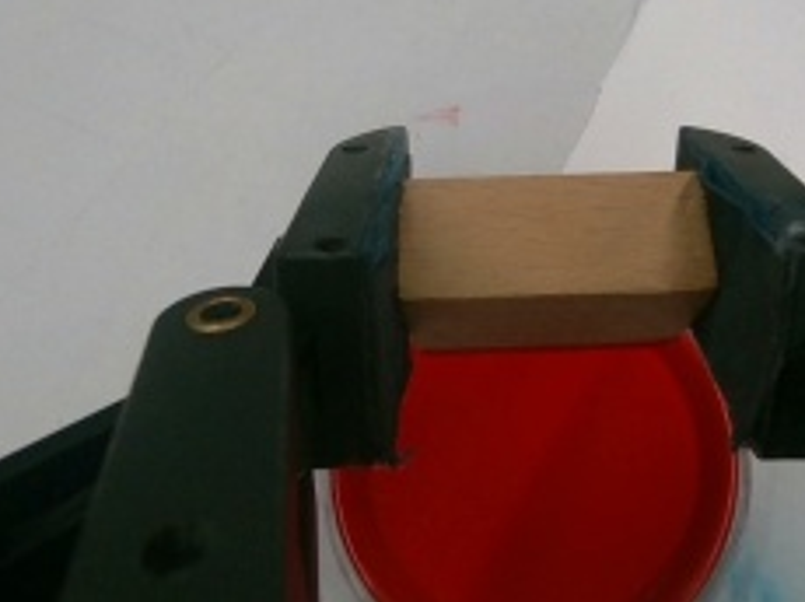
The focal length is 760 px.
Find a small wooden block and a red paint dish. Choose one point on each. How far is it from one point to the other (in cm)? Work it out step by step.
Small wooden block: at (547, 260), depth ~ 8.4 cm
Red paint dish: at (537, 537), depth ~ 13.7 cm
Difference in the image plane ~ 5.1 cm
Depth difference = 13.7 - 8.4 = 5.3 cm
Distance = sqrt(difference in the image plane**2 + depth difference**2) = sqrt(5.1**2 + 5.3**2) = 7.4 cm
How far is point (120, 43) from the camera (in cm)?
21.5
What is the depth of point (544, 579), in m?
0.133
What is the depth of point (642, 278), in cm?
8.3
